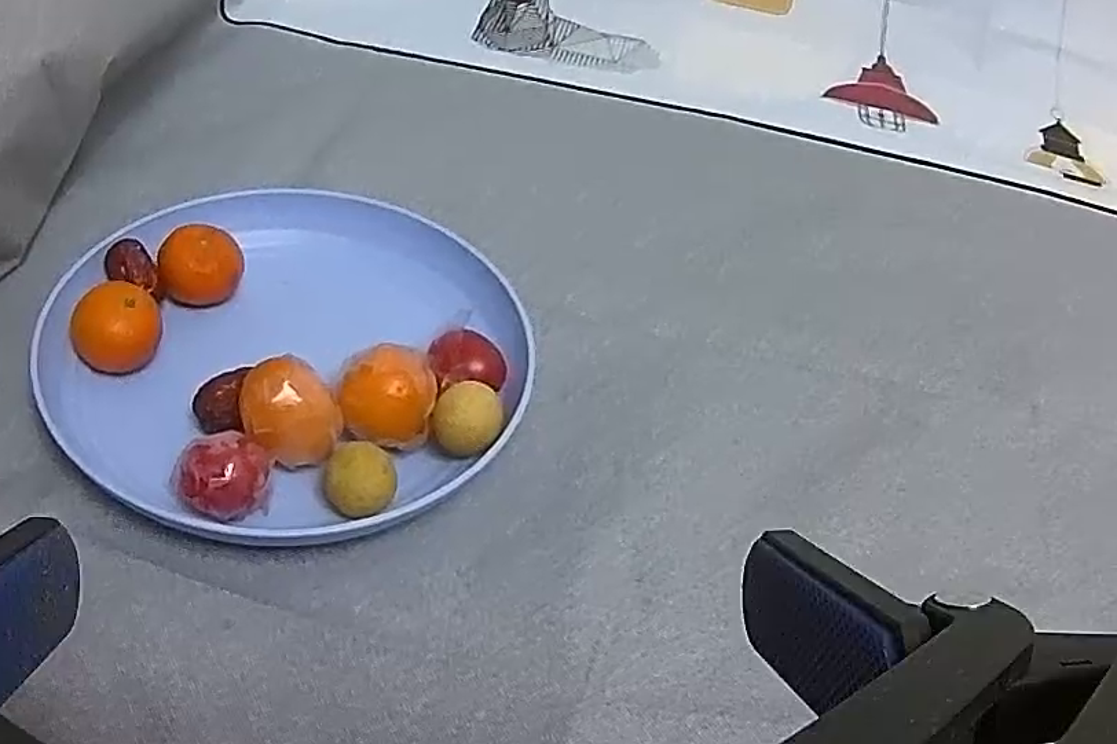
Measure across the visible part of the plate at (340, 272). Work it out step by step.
True size ≈ 19.3 cm
Opposite edges: (30, 367), (531, 367)
Size in pixels = 531 − 30 = 501 px
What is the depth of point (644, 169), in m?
0.55
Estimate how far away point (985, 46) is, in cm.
61.9
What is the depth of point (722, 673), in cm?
31.2
